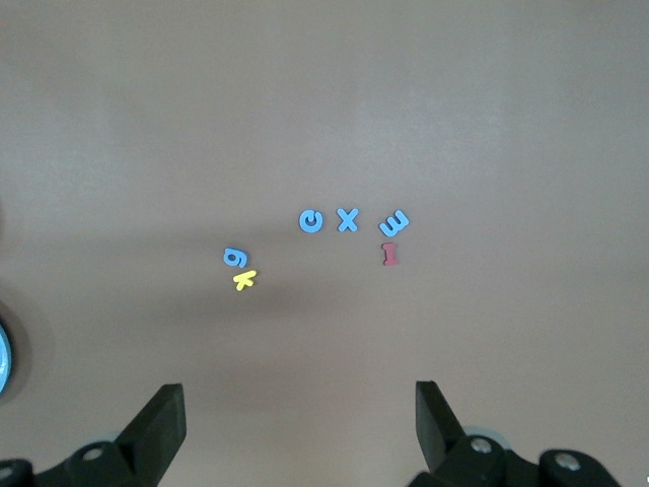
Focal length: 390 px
Any idea how far the spot at pixel (297, 236) is from the spot at pixel (139, 457), in millimeters? Use a full sentence. Answer: The spot at pixel (297, 236) and the spot at pixel (139, 457) sit about 448mm from each other.
Estimate how far the spot at pixel (417, 107) lies from the spot at pixel (397, 18) in the physical scene. Answer in millimeters. Use a full sentence. Answer: Measured point to point, the spot at pixel (397, 18) and the spot at pixel (417, 107) are 114mm apart.
Find any blue letters. Give the pixel, then the depth in millimeters. Answer: (348, 218), 547mm
